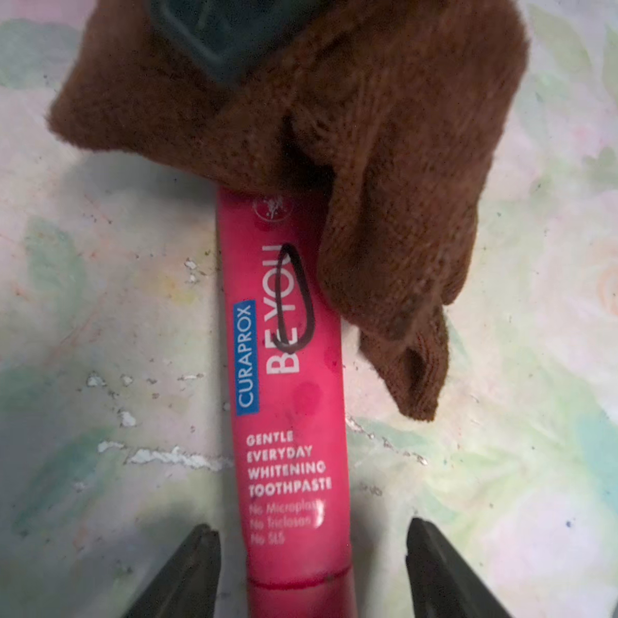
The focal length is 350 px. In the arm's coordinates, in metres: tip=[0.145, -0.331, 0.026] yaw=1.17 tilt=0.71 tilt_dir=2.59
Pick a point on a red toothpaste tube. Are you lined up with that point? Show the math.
Red toothpaste tube: pixel (284, 327)
Where the gripper would land if lowered vertically: (315, 519)
Gap right in the image ≈ -0.010 m
Gap up in the image ≈ 0.048 m
Image right, in the arm's axes = (cos(yaw), sin(yaw)) = (cos(1.17), sin(1.17)) = (0.390, 0.921)
Image up, in the arm's axes = (-sin(yaw), cos(yaw)) = (-0.921, 0.390)
Move = gap right × image right + gap up × image up = -0.010 × (0.390, 0.921) + 0.048 × (-0.921, 0.390) = (-0.048, 0.010) m
New position = tip + move = (0.145, -0.331) + (-0.048, 0.010) = (0.097, -0.321) m
Length of the move = √((-0.048)² + 0.010²) = 0.049 m
Lined up (within 0.02 m)? 0.049 ≥ 0.02, so no
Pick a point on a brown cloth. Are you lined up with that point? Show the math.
Brown cloth: pixel (370, 112)
Where the gripper would land if lowered vertically: (315, 519)
Gap right in the image ≈ 0.003 m
Gap up in the image ≈ 0.076 m
Image right, in the arm's axes = (cos(yaw), sin(yaw)) = (cos(1.17), sin(1.17)) = (0.390, 0.921)
Image up, in the arm's axes = (-sin(yaw), cos(yaw)) = (-0.921, 0.390)
Move = gap right × image right + gap up × image up = 0.003 × (0.390, 0.921) + 0.076 × (-0.921, 0.390) = (-0.069, 0.032) m
New position = tip + move = (0.145, -0.331) + (-0.069, 0.032) = (0.076, -0.299) m
Length of the move = √((-0.069)² + 0.032²) = 0.076 m
Lined up (within 0.02 m)? 0.076 ≥ 0.02, so no
